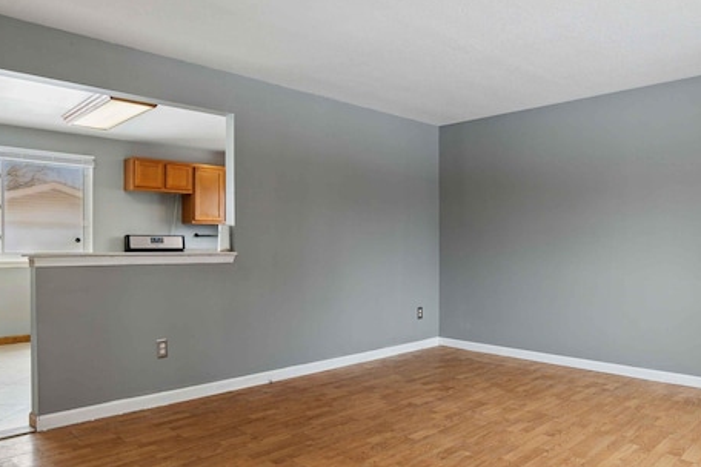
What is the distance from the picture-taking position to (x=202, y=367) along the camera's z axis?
3.69 m

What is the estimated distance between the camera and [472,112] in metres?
5.08

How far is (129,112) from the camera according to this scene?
169 inches

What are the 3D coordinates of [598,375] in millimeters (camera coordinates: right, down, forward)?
(2138, 1228, 4260)

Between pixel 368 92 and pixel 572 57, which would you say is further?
pixel 368 92

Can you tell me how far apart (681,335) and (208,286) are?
3764 millimetres

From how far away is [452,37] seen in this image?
3.20 metres

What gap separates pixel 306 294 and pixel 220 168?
129 inches

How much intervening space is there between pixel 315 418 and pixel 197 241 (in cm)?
457

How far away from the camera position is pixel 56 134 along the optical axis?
5881 mm

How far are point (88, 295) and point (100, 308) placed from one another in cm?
11

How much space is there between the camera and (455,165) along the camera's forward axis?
5.51 metres

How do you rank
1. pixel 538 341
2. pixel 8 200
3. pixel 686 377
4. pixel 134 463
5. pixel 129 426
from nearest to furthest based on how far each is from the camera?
1. pixel 134 463
2. pixel 129 426
3. pixel 686 377
4. pixel 538 341
5. pixel 8 200

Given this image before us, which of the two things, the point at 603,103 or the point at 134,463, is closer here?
the point at 134,463

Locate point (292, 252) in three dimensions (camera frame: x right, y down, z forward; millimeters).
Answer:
(-498, 169, 4277)

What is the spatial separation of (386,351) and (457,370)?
0.84 m

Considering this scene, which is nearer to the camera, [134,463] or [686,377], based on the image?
[134,463]

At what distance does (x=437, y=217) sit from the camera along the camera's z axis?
561cm

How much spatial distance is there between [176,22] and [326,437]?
260 cm

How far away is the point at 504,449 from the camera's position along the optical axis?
271 centimetres

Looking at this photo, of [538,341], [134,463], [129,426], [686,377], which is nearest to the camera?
[134,463]

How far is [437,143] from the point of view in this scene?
5642 mm

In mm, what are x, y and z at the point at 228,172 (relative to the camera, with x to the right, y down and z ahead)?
(-954, -471, 3884)
